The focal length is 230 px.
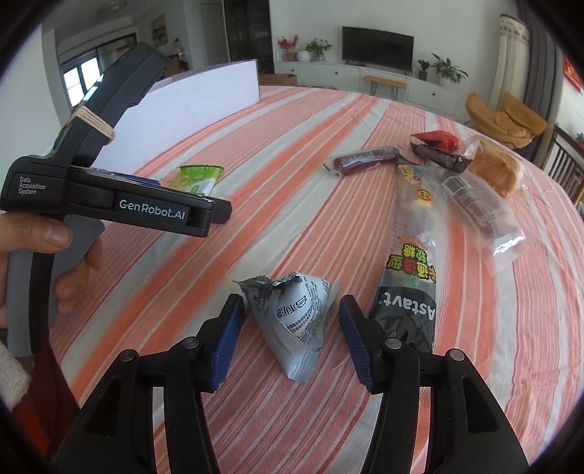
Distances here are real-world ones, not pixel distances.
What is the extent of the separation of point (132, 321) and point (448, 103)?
9.314 ft

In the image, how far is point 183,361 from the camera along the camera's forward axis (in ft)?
0.210

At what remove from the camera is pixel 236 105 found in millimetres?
360

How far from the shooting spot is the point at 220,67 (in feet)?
0.943

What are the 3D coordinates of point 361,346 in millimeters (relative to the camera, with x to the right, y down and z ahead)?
(29, 42, 78)

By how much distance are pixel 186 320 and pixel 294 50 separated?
3249mm

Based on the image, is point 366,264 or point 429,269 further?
point 366,264

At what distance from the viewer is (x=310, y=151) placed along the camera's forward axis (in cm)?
24.2

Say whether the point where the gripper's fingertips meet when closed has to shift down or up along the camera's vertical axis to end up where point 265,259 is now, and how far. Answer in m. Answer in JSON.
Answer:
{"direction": "up", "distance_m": 0.024}

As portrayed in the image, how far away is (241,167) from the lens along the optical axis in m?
0.228

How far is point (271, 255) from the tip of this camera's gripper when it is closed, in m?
0.036

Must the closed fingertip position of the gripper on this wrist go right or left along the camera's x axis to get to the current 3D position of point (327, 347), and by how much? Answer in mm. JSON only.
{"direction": "right", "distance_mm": 19}

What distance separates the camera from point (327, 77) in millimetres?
2159

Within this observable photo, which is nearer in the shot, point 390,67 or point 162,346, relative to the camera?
point 162,346

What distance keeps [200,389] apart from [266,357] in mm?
50

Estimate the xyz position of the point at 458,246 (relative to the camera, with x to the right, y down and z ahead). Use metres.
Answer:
(0.138, 0.005, 0.144)

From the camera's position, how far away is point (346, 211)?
0.573 ft

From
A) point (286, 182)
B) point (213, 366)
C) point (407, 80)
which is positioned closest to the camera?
point (213, 366)

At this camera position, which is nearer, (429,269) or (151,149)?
(429,269)

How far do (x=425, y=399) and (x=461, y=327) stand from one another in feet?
0.169

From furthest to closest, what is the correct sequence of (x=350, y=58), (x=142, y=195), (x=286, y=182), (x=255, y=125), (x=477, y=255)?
(x=350, y=58) → (x=255, y=125) → (x=286, y=182) → (x=477, y=255) → (x=142, y=195)

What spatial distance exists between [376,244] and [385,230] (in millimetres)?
17

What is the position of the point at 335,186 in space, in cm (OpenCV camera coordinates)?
(4.2, -4.9, 19.7)

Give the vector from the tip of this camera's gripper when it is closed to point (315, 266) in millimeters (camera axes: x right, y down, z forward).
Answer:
(16, -20, 13)

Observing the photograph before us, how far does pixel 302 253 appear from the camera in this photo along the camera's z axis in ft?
0.492

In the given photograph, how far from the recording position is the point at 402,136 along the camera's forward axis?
0.276 meters

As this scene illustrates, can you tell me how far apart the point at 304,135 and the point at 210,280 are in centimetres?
22.6
